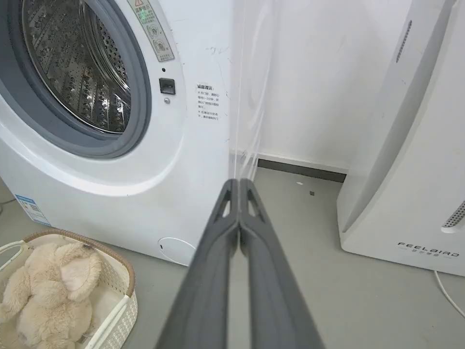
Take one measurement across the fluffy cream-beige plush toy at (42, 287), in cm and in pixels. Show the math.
True size ~ 16.8 cm
Edges: (15, 272), (91, 314)
Size in the image = sqrt((91 - 15)**2 + (314 - 272)**2) = 87 px
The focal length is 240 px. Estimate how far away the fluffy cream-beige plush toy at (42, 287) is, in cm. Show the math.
Distance = focal length * true size / size in the image = 240 * 16.8 / 87 = 46.3 cm
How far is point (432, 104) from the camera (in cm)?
38.6
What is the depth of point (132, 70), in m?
0.338
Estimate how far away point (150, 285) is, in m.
0.591
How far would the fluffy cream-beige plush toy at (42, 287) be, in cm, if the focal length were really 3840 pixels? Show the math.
Distance = focal length * true size / size in the image = 3840 * 16.8 / 87 = 741.5 cm
